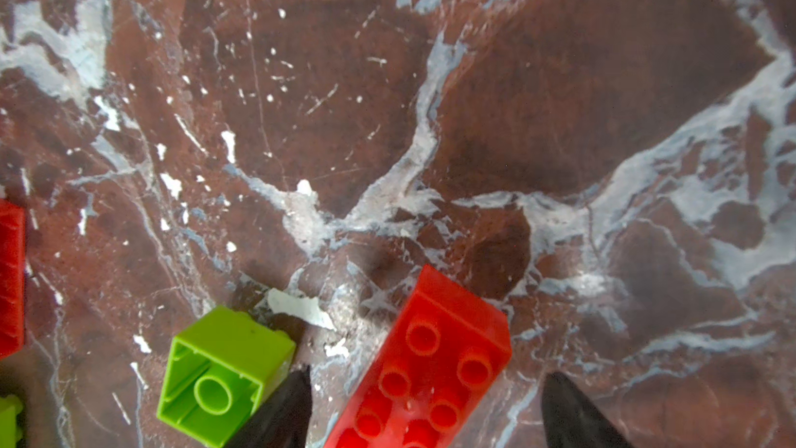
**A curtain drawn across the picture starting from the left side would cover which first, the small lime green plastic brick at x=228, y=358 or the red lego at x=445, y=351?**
The small lime green plastic brick.

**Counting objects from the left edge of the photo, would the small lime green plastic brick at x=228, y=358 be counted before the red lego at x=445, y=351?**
Yes.

